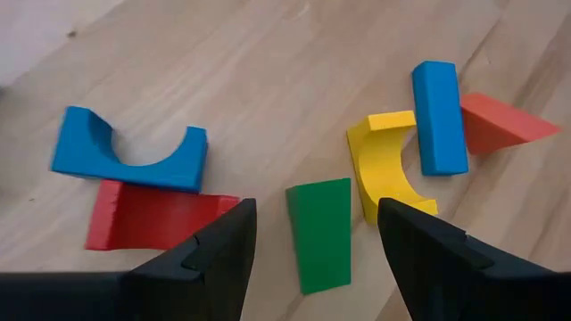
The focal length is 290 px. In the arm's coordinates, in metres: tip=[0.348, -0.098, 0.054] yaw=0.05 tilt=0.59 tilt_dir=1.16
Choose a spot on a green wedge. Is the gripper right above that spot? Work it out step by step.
Green wedge: pixel (322, 233)
Spot straight below the gripper: (276, 214)
Error right in the image ≈ 0.022 m
Error up in the image ≈ -0.010 m
Image right, in the arm's axes = (cos(yaw), sin(yaw)) = (cos(0.05), sin(0.05)) = (0.999, 0.050)
Image up, in the arm's axes = (-sin(yaw), cos(yaw)) = (-0.050, 0.999)
Move = error right * image right + error up * image up = 0.022 * (0.999, 0.050) + (-0.010) * (-0.050, 0.999) = (0.022, -0.009) m
Target = tip + move = (0.348, -0.098) + (0.022, -0.009) = (0.370, -0.107) m
Length of the move = sqrt(0.022^2 + (-0.009)^2) = 0.024 m
Lined up (within 0.02 m)? 0.024 >= 0.02, so no
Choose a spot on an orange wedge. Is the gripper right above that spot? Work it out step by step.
Orange wedge: pixel (500, 125)
Spot straight below the gripper: (276, 214)
Error right in the image ≈ 0.135 m
Error up in the image ≈ 0.054 m
Image right, in the arm's axes = (cos(yaw), sin(yaw)) = (cos(0.05), sin(0.05)) = (0.999, 0.050)
Image up, in the arm's axes = (-sin(yaw), cos(yaw)) = (-0.050, 0.999)
Move = error right * image right + error up * image up = 0.135 * (0.999, 0.050) + 0.054 * (-0.050, 0.999) = (0.132, 0.061) m
Target = tip + move = (0.348, -0.098) + (0.132, 0.061) = (0.480, -0.037) m
Length of the move = sqrt(0.132^2 + 0.061^2) = 0.145 m
Lined up (within 0.02 m)? 0.145 >= 0.02, so no
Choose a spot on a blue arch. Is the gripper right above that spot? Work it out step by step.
Blue arch: pixel (134, 175)
Spot straight below the gripper: (276, 214)
Error right in the image ≈ -0.070 m
Error up in the image ≈ 0.018 m
Image right, in the arm's axes = (cos(yaw), sin(yaw)) = (cos(0.05), sin(0.05)) = (0.999, 0.050)
Image up, in the arm's axes = (-sin(yaw), cos(yaw)) = (-0.050, 0.999)
Move = error right * image right + error up * image up = -0.070 * (0.999, 0.050) + 0.018 * (-0.050, 0.999) = (-0.071, 0.014) m
Target = tip + move = (0.348, -0.098) + (-0.071, 0.014) = (0.277, -0.084) m
Length of the move = sqrt((-0.071)^2 + 0.014^2) = 0.072 m
Lined up (within 0.02 m)? 0.072 >= 0.02, so no
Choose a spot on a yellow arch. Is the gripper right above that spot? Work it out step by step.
Yellow arch: pixel (384, 169)
Spot straight below the gripper: (276, 214)
Error right in the image ≈ 0.064 m
Error up in the image ≈ 0.027 m
Image right, in the arm's axes = (cos(yaw), sin(yaw)) = (cos(0.05), sin(0.05)) = (0.999, 0.050)
Image up, in the arm's axes = (-sin(yaw), cos(yaw)) = (-0.050, 0.999)
Move = error right * image right + error up * image up = 0.064 * (0.999, 0.050) + 0.027 * (-0.050, 0.999) = (0.063, 0.030) m
Target = tip + move = (0.348, -0.098) + (0.063, 0.030) = (0.411, -0.068) m
Length of the move = sqrt(0.063^2 + 0.030^2) = 0.070 m
Lined up (within 0.02 m)? 0.070 >= 0.02, so no
